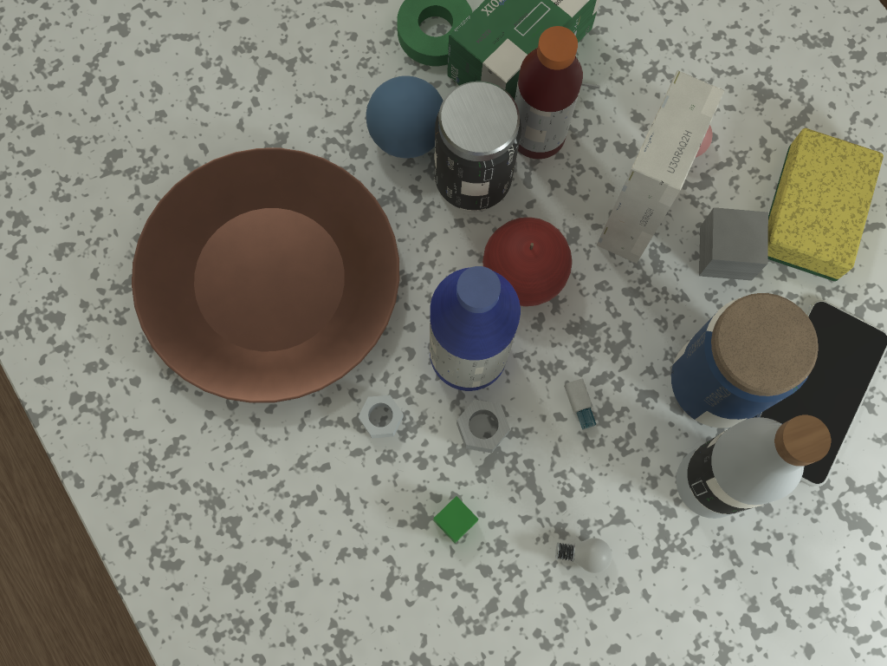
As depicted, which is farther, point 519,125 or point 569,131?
point 569,131

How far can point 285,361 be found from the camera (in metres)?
0.904

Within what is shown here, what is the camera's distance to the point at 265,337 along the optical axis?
2.996 ft

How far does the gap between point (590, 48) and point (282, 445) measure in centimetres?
45.8

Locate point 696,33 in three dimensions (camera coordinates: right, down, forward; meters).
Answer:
(0.236, -0.279, 0.996)

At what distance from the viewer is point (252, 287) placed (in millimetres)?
924

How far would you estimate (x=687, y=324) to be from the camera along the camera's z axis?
92.5cm

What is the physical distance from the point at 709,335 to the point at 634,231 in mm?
124

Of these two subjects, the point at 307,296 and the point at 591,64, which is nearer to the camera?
the point at 307,296

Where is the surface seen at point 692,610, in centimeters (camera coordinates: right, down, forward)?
(20.1, 22.4, 86.5)

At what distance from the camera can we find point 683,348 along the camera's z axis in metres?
0.888

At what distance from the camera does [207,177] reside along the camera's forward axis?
932 mm

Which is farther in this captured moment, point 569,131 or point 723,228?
point 569,131

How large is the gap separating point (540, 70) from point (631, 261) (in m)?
0.197

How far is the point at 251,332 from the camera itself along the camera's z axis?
91.4 centimetres

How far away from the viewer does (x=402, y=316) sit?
924mm

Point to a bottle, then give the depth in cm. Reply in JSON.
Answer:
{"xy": [472, 327], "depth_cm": 75.7}

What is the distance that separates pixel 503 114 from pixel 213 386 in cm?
32.3
